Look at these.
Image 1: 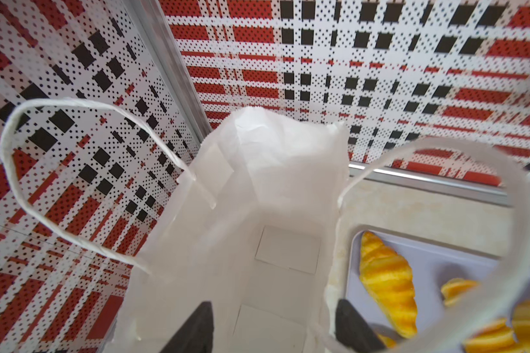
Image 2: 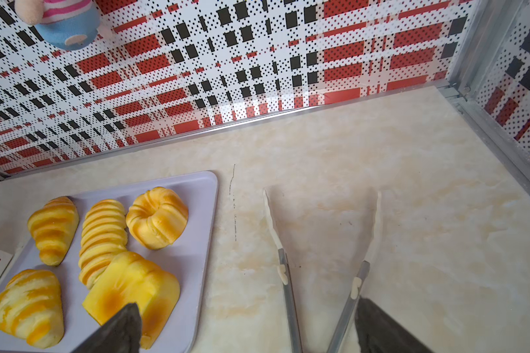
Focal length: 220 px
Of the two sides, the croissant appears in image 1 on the right.
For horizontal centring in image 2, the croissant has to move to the right.
